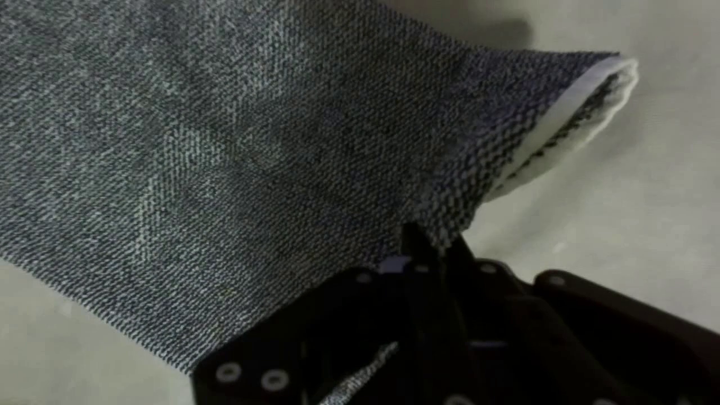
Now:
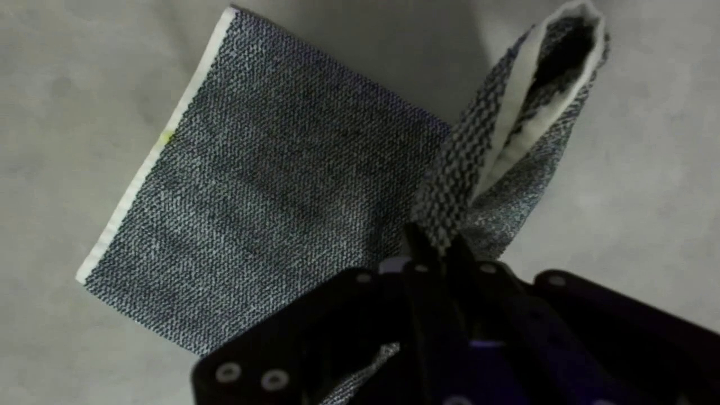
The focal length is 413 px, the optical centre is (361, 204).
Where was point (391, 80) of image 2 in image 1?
out of view
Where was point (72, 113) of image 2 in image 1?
out of view
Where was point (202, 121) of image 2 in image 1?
out of view
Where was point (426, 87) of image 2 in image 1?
out of view
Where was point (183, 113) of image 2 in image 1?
out of view
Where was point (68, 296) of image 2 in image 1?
out of view
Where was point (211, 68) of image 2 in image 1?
out of view
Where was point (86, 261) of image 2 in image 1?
out of view
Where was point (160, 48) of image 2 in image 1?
out of view
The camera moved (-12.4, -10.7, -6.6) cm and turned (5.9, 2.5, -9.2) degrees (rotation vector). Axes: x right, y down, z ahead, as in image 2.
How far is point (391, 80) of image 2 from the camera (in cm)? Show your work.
Match in image 1: out of view, so can't triangulate
Depth by eye ≈ 31.3 cm
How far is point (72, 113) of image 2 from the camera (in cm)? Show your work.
Match in image 1: out of view, so can't triangulate
Depth by eye ≈ 30.0 cm
